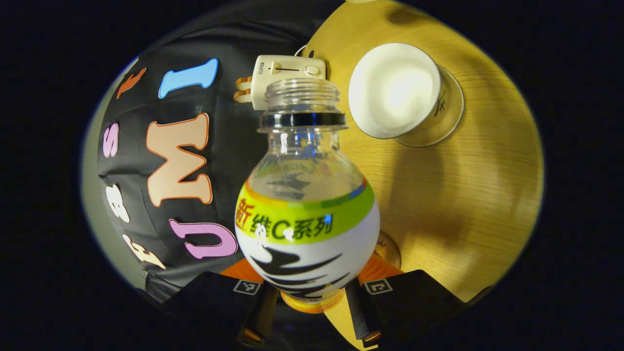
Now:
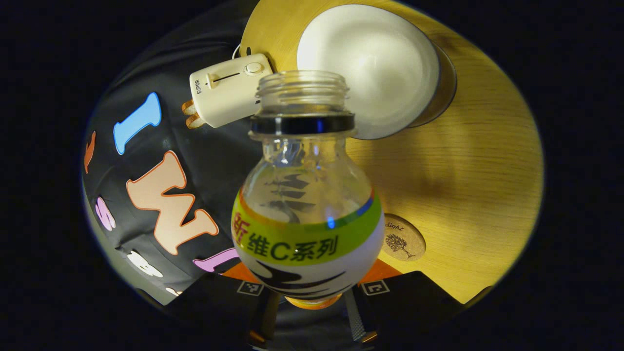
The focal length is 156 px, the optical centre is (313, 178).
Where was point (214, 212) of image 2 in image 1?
[215, 183]
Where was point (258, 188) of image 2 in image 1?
moved
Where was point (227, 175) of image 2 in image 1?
[244, 155]
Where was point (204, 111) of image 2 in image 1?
[256, 90]
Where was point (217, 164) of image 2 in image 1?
[241, 142]
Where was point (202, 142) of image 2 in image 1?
[236, 118]
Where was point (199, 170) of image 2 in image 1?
[221, 140]
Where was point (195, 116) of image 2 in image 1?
[244, 92]
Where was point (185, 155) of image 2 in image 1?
[217, 123]
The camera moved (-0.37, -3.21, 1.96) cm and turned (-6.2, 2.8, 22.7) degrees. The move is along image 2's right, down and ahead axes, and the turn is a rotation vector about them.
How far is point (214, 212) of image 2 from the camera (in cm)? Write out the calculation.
Match in image 1: (215, 183)
Lens distortion: too large to triangulate
Estimated depth ~ 56.2 cm
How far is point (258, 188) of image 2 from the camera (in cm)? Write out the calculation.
Match in image 1: it moved, so can't triangulate
Estimated depth ~ 6.6 cm
